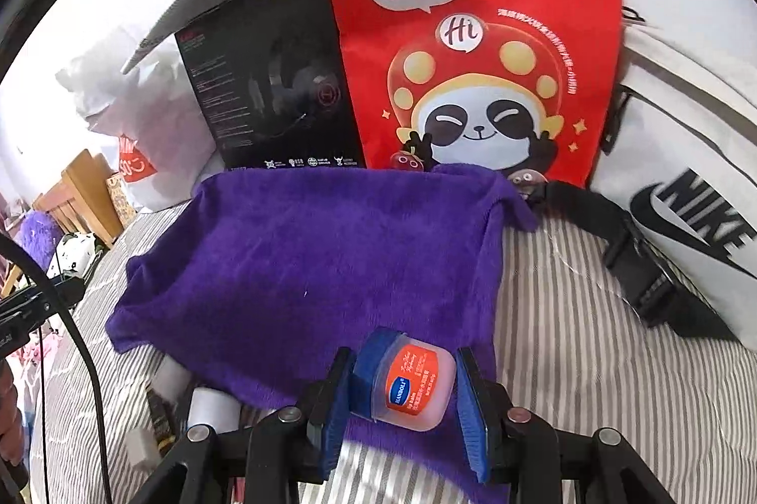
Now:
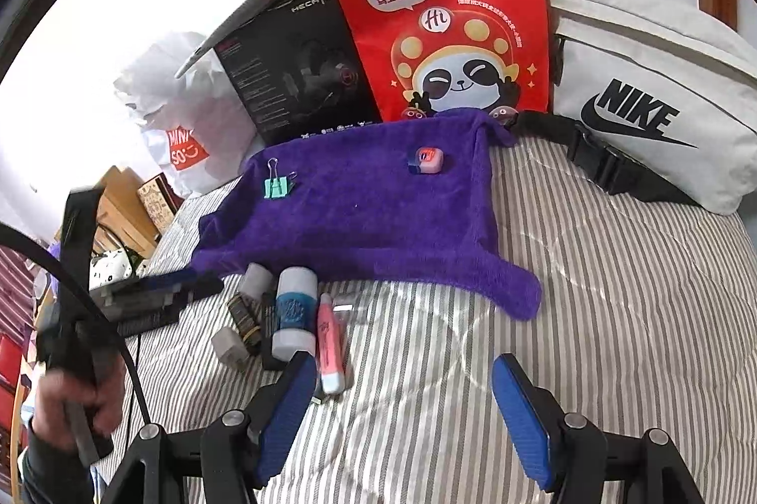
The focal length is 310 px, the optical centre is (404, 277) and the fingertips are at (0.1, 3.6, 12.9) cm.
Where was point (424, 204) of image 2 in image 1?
[399, 311]
